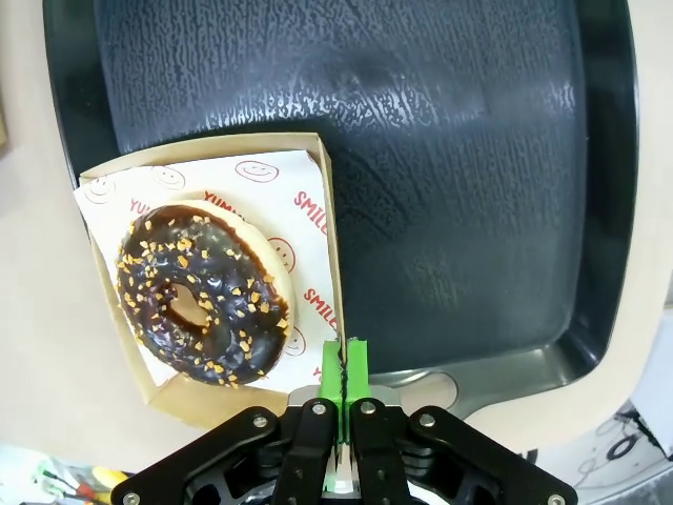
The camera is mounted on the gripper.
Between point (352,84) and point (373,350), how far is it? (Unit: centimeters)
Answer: 15.1 cm
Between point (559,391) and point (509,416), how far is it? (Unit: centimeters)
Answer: 4.5 cm
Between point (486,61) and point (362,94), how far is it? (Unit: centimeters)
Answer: 6.3 cm
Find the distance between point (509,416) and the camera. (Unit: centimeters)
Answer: 26.1 cm
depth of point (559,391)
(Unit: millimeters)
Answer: 253 mm
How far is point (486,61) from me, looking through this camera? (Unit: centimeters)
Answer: 15.6 cm
